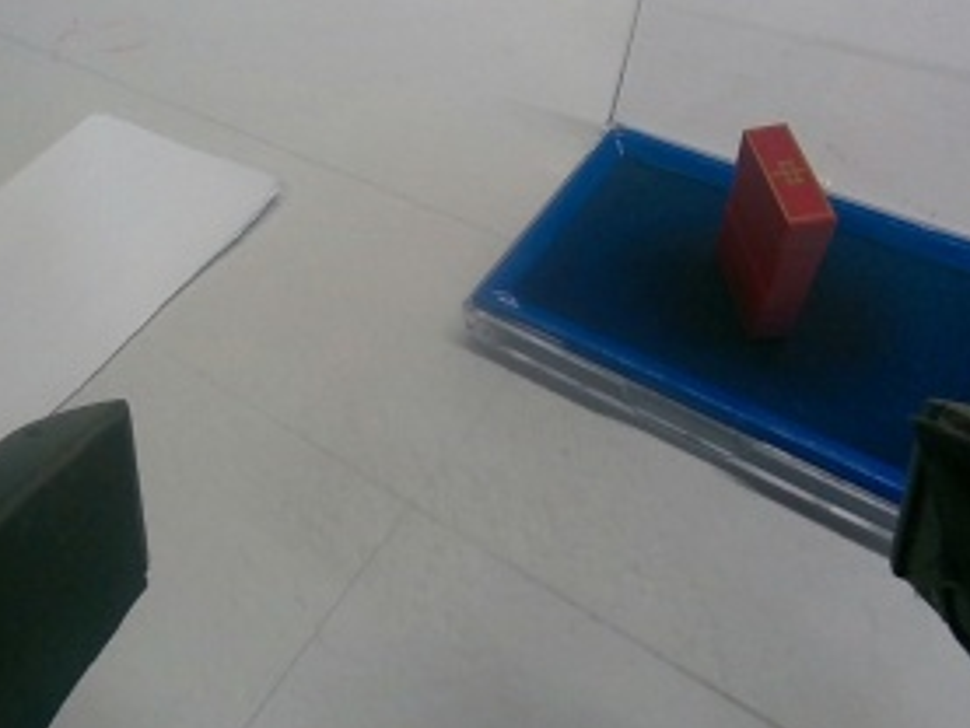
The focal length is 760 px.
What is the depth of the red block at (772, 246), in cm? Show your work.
Real size ~ 4.7 cm
Edge pixels: (752, 332), (798, 142)
Size in the image = sqrt((798 - 752)**2 + (332 - 142)**2) = 195 px
Depth = focal length * real size / size in the image = 760 * 4.7 / 195 = 18.3 cm
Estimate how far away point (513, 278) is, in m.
0.217
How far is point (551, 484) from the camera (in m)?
0.199
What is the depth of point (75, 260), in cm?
26.8
